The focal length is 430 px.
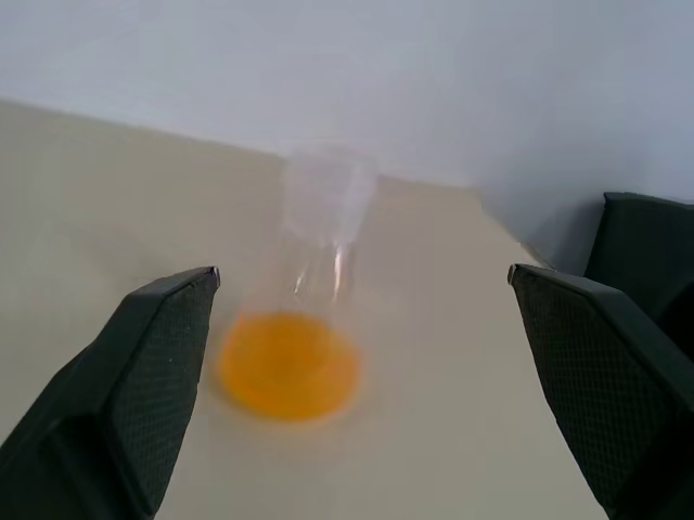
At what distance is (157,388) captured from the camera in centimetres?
6.9

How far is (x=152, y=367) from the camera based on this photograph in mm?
67

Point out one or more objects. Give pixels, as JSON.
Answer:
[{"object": "flask", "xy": [313, 260]}, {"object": "orange pool", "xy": [287, 364]}]

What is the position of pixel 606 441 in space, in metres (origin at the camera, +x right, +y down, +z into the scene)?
(0.042, 0.029, 0.067)

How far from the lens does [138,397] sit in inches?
2.46

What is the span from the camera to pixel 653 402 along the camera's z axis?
2.32 inches

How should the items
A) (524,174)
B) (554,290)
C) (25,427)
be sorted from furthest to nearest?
(524,174) > (554,290) > (25,427)

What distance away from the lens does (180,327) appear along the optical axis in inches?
3.11

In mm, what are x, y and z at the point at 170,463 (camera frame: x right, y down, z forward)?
(-30, 36, 76)

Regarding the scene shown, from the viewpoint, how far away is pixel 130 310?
0.233ft

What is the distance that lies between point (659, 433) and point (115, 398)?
0.07 meters

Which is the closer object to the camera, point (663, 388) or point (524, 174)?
point (663, 388)

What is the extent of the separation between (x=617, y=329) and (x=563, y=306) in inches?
0.53

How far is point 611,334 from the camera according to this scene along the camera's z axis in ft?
0.22

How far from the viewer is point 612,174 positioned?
2.638ft

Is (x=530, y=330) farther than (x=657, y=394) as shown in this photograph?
Yes

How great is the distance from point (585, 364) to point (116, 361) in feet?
0.25

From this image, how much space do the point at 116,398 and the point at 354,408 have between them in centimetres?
23.5
